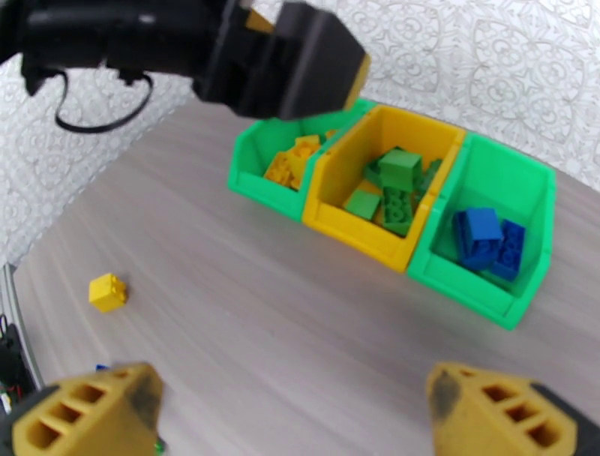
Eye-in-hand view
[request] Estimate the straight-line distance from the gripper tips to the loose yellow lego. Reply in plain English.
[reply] Distance from the fingertips to the loose yellow lego: 12.8 inches.
